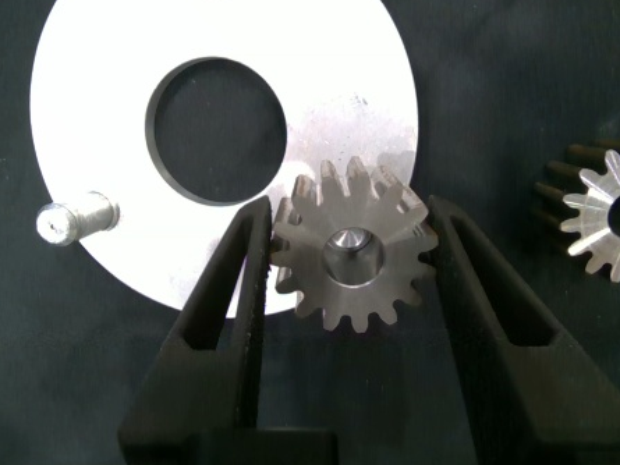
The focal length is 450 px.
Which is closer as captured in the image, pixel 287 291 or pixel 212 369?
pixel 212 369

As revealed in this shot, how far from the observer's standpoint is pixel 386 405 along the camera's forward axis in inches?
7.22

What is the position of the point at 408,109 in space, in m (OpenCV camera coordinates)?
(0.032, -0.040, 0.148)

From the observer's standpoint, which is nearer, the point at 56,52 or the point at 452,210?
the point at 452,210

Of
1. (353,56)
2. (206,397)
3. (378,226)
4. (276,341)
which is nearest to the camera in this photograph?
(206,397)

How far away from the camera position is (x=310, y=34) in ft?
0.475

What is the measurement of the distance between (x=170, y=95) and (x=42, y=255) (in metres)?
0.087

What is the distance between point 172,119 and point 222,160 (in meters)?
0.024

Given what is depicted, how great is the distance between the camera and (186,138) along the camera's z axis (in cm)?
16.5

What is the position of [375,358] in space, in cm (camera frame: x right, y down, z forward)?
(2.6, 5.0, 17.9)

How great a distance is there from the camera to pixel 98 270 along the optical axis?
0.603 ft

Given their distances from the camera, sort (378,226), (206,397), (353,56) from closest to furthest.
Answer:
(206,397) → (378,226) → (353,56)

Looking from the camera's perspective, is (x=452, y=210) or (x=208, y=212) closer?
(x=452, y=210)

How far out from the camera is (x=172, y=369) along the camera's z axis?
0.240 feet

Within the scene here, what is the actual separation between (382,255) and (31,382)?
18.1 cm

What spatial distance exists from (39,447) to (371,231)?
203 mm

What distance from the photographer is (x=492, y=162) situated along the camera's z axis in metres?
0.156

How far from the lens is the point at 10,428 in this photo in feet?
0.687

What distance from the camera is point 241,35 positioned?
147 millimetres

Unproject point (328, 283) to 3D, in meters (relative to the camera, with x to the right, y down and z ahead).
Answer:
(0.004, 0.012, 0.110)

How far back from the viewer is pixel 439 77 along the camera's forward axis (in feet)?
0.494

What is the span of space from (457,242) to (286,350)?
0.104m

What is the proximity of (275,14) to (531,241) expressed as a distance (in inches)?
4.62
